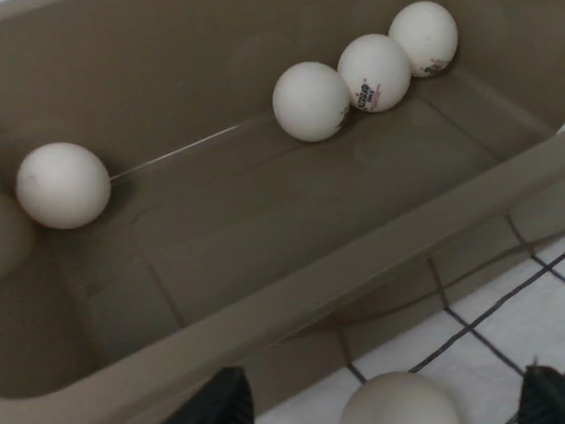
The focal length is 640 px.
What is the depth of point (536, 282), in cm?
29.0
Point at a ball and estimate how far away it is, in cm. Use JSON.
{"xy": [372, 66], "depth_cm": 34.9}
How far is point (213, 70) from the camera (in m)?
0.337
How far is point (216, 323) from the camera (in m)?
0.165
